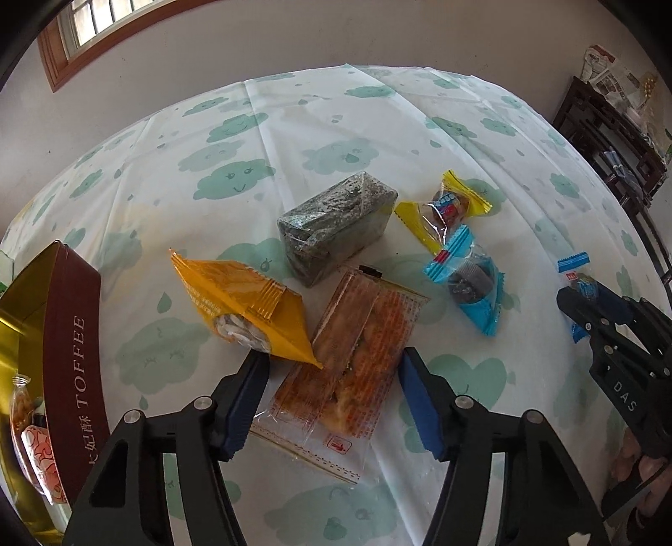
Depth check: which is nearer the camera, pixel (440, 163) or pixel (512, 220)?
pixel (512, 220)
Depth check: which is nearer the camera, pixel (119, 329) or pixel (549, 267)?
pixel (119, 329)
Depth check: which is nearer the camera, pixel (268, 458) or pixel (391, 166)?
pixel (268, 458)
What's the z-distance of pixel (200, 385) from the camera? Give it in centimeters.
around 11.6 cm
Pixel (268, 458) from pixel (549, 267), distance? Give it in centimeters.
around 22.8 cm
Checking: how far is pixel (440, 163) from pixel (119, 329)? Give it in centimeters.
around 28.5 cm
